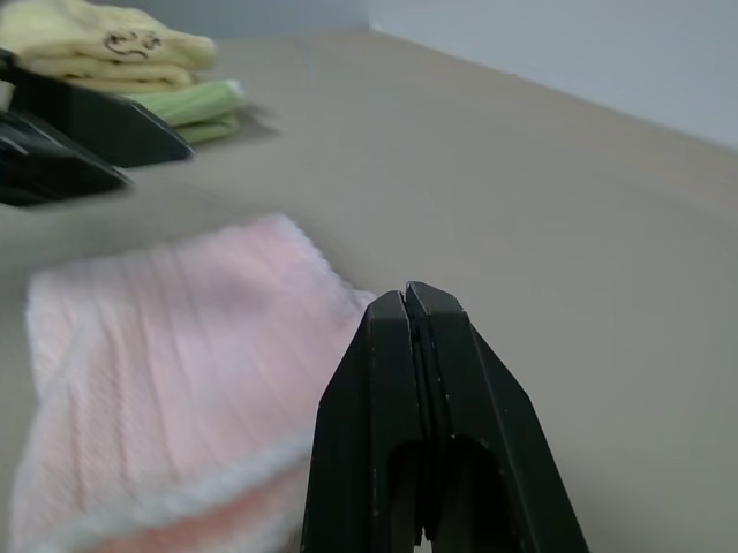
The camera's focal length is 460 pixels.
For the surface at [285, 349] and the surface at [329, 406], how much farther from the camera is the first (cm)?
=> 14.4 cm
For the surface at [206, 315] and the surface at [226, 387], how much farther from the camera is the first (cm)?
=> 3.1 cm
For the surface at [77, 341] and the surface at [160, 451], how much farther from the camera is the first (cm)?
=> 3.4 cm
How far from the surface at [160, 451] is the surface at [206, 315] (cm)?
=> 7.1 cm
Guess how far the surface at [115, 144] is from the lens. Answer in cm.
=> 19.3 cm
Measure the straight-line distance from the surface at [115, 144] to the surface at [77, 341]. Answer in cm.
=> 9.0 cm
